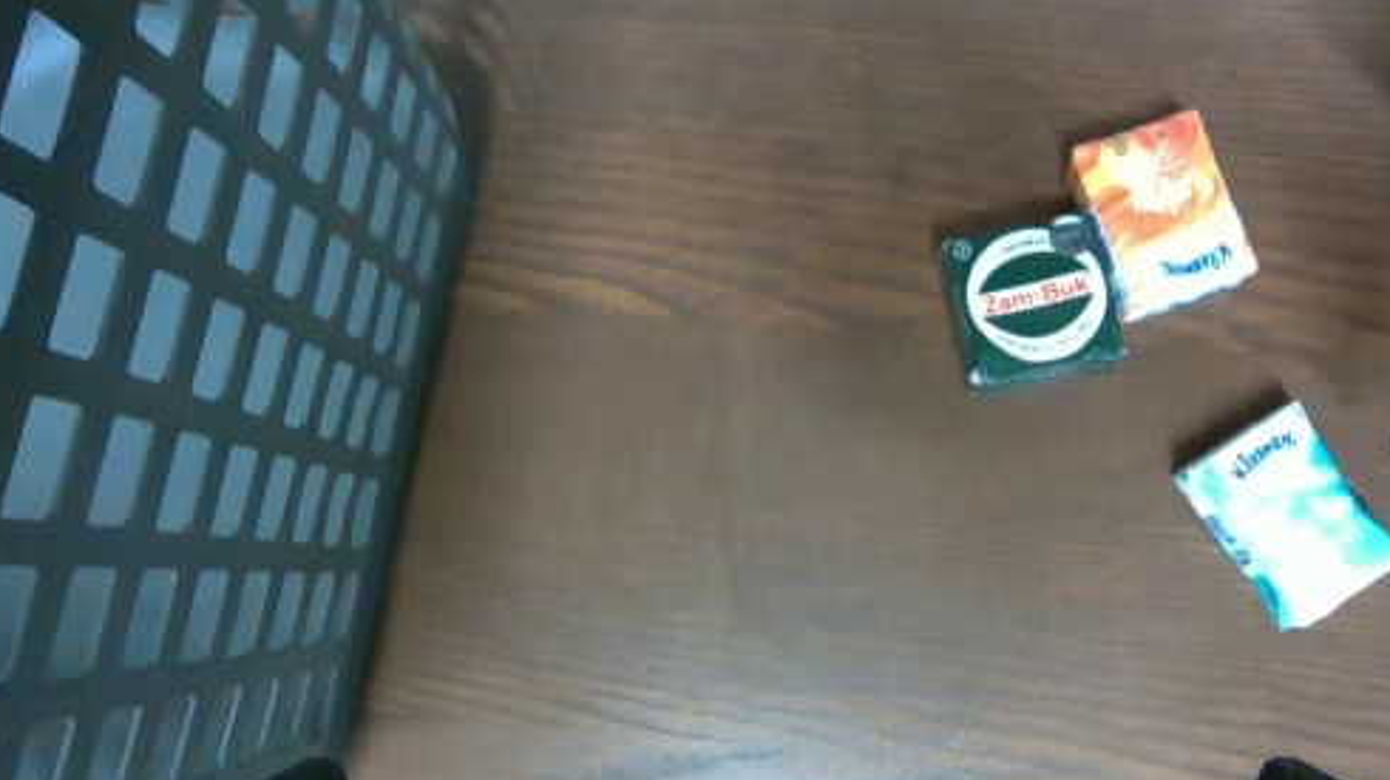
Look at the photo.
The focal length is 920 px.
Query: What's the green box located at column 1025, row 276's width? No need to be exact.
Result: Roughly 0.07 meters.
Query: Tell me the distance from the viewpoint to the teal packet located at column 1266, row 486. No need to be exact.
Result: Roughly 0.35 meters.
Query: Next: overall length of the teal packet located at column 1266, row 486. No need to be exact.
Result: Roughly 0.07 meters.
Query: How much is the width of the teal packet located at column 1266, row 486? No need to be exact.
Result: Roughly 0.05 meters.
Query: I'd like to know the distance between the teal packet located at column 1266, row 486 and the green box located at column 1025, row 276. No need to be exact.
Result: Roughly 0.12 meters.
